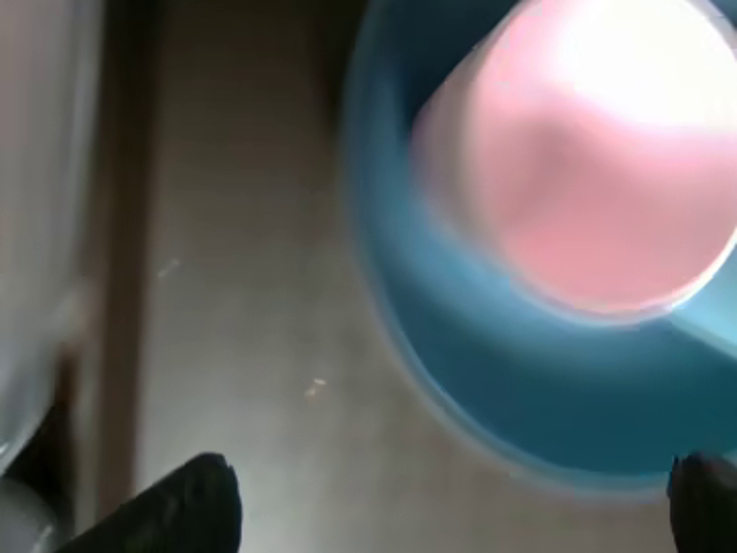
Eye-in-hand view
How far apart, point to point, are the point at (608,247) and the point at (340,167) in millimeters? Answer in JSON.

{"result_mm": 97}

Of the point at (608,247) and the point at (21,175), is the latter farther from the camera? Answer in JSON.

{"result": true}

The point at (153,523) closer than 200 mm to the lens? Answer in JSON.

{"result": true}

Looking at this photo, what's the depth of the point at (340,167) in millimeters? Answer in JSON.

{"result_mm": 214}

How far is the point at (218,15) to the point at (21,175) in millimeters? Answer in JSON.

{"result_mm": 72}

